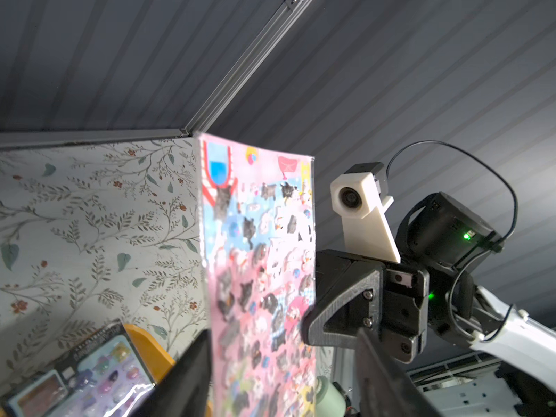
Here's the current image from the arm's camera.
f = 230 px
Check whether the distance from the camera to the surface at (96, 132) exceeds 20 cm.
Yes

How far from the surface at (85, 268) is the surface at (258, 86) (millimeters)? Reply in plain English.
The real-world distance between the surface at (258, 86) and the surface at (85, 268) is approximately 548 mm.

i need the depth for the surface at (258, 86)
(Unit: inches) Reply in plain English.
The surface at (258, 86) sits 25.4 in from the camera.

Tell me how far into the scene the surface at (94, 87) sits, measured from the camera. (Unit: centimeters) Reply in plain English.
The camera sees the surface at (94, 87) at a depth of 39.8 cm.

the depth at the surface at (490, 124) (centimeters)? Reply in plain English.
The range from the camera to the surface at (490, 124) is 50.8 cm.

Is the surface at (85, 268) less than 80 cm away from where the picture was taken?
Yes

